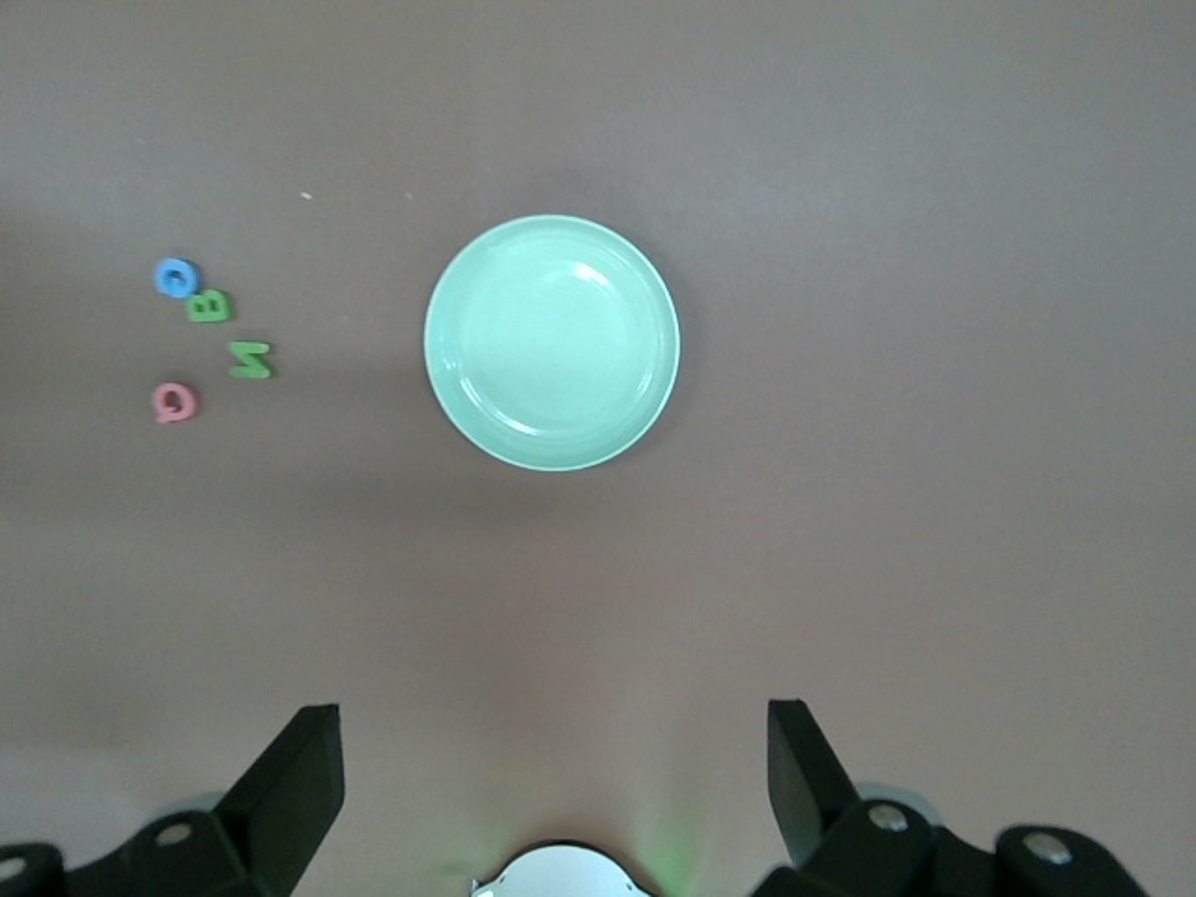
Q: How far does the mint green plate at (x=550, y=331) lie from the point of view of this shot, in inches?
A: Estimated at 22.7 in.
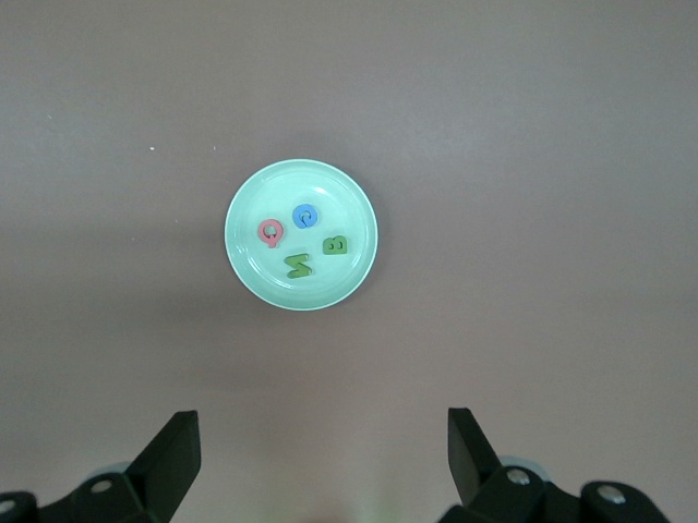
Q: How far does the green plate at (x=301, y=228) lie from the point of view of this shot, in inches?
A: Estimated at 22.1 in.
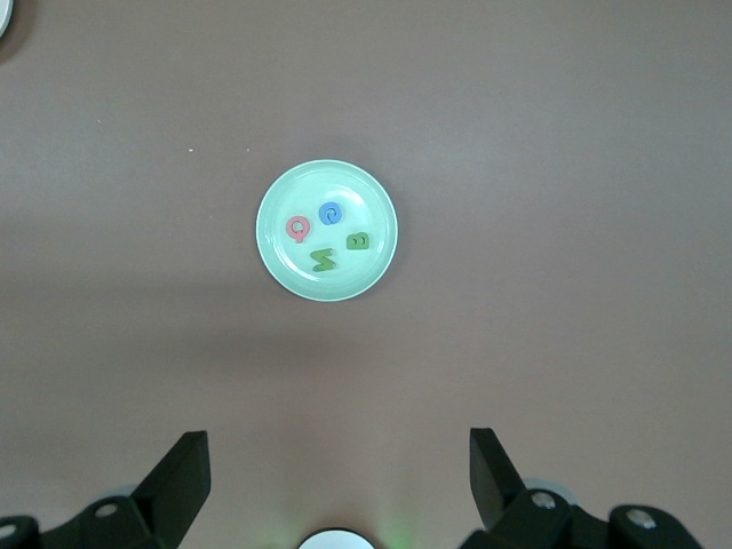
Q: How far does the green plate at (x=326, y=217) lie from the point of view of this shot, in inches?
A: Estimated at 25.0 in.
